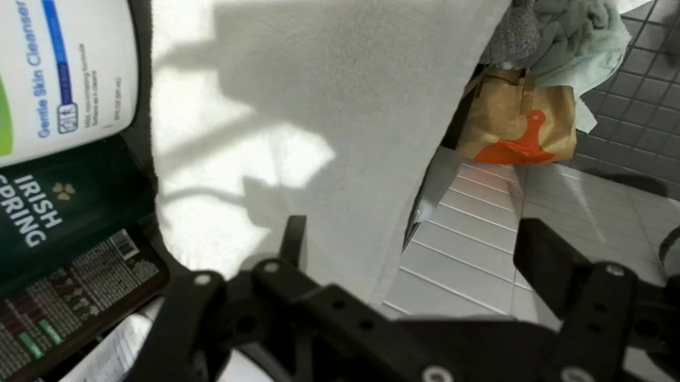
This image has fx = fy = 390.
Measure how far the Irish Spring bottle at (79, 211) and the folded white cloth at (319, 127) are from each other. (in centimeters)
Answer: 15.9 centimeters
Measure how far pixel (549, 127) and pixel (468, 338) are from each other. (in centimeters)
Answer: 74.5 centimeters
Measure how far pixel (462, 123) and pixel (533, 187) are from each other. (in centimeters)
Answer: 25.2 centimeters
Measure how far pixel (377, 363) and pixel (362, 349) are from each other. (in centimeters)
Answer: 0.6 centimeters
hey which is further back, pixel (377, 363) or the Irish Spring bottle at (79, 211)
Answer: The Irish Spring bottle at (79, 211)
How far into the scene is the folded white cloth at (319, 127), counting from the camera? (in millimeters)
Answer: 193 millimeters
